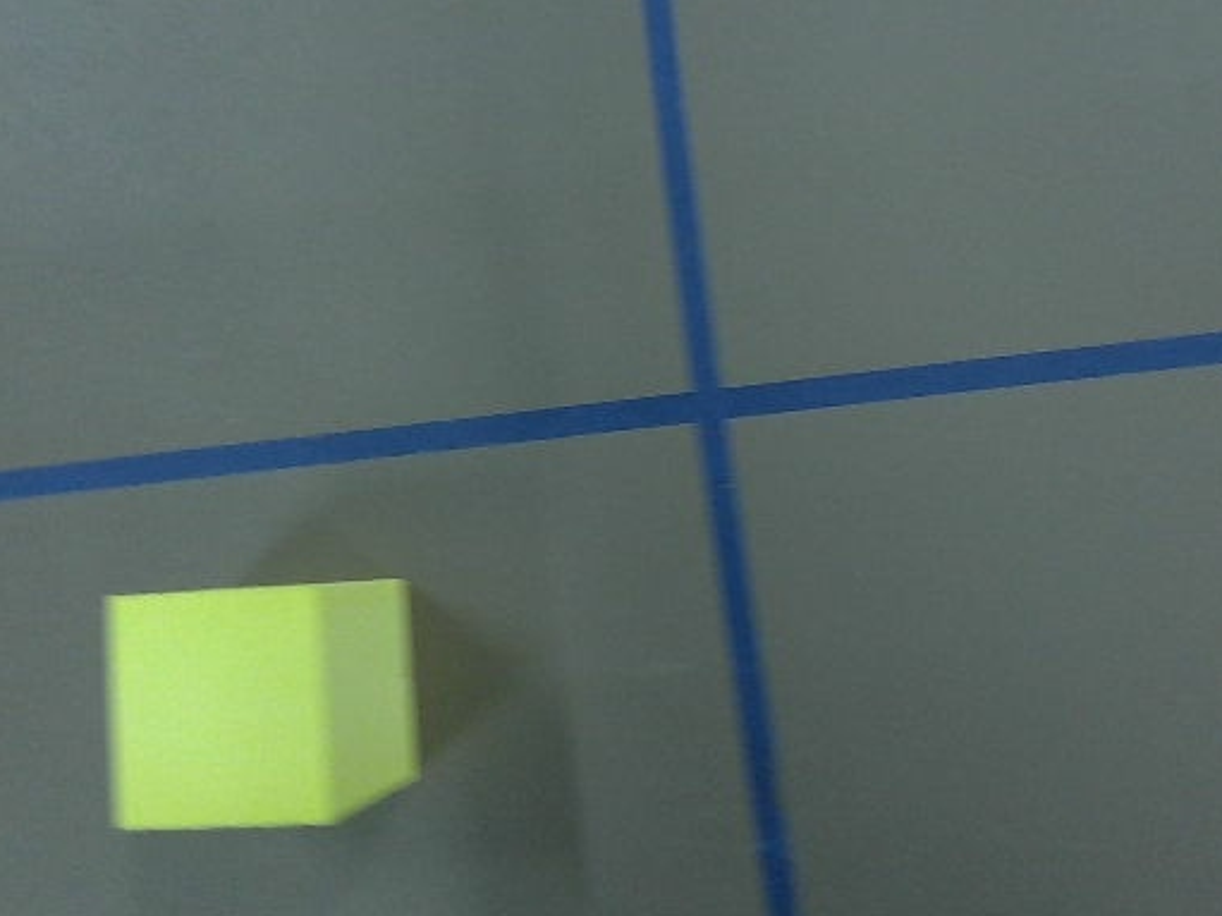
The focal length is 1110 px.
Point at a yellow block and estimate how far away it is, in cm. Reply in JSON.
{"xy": [259, 699], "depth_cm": 27.4}
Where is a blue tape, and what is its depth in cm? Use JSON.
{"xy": [759, 735], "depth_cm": 33.3}
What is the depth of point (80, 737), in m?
0.366
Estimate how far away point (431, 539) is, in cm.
35.3
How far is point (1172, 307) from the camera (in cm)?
32.6
